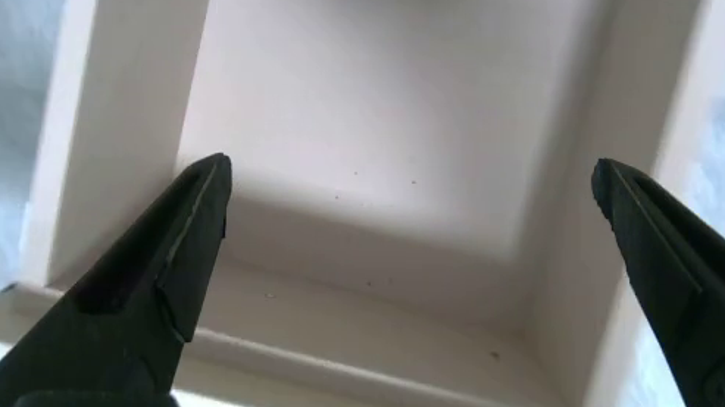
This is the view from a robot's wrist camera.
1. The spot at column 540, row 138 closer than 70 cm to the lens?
Yep.
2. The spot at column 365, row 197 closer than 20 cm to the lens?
Nope.
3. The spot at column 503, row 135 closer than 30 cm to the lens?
Nope.
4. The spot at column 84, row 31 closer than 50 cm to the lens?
Yep.
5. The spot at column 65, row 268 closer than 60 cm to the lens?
Yep.
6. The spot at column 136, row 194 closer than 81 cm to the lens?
Yep.
